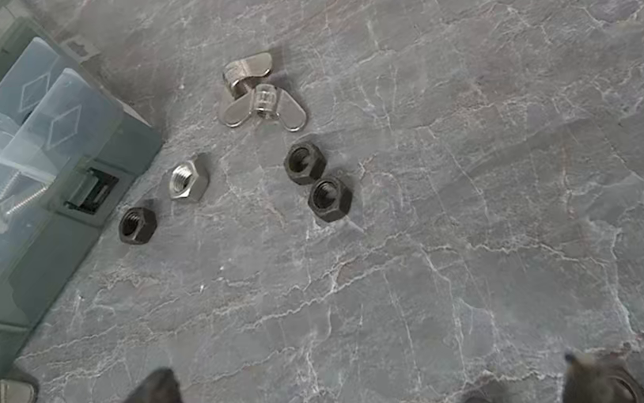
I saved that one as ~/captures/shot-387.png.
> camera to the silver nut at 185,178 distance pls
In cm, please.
36.3cm
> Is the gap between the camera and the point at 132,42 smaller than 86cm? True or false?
true
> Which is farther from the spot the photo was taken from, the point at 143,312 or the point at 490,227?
the point at 143,312
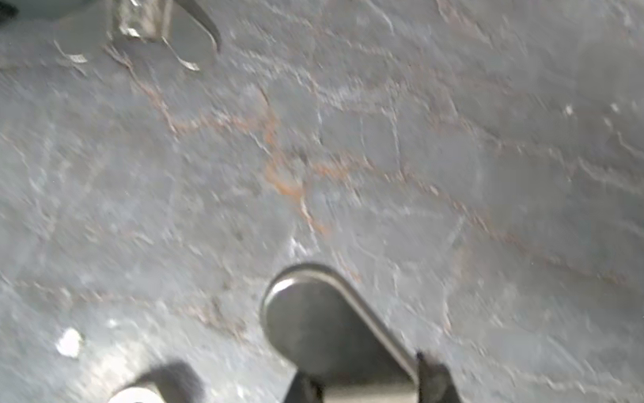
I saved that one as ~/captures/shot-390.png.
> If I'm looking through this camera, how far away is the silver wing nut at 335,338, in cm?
9.0cm
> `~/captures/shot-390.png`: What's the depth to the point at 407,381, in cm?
9.1cm
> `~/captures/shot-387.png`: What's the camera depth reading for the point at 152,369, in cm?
33.8cm
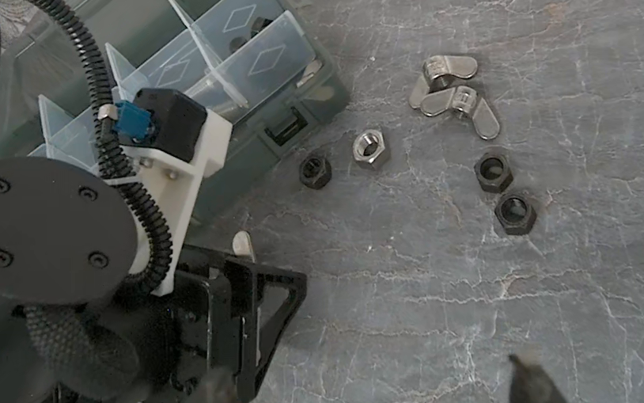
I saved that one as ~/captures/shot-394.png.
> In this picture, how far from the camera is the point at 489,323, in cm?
30.6cm
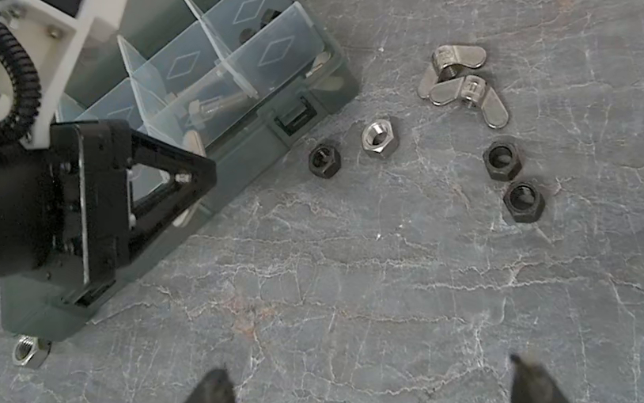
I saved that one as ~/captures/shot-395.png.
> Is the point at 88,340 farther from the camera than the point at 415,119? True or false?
true
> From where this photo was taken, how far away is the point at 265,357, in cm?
36.4cm
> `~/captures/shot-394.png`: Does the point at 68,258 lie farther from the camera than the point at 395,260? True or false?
false
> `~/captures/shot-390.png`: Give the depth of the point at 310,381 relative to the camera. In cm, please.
9.3cm
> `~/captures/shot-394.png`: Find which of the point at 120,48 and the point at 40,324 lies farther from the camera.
the point at 120,48
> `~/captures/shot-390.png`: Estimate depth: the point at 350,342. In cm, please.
9.0cm
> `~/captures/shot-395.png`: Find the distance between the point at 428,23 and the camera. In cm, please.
40.3cm
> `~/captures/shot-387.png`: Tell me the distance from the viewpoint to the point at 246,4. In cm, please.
39.5cm
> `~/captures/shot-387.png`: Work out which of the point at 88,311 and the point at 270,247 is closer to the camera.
the point at 270,247
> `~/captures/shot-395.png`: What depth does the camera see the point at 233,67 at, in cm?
41.3cm
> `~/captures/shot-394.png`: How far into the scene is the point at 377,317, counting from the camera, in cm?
33.8cm
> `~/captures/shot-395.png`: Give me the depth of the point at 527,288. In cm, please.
30.2cm
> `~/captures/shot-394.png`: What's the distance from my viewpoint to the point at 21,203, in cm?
18.5cm
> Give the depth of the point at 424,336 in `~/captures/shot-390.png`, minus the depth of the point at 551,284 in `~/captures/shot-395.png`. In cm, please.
-10.5cm
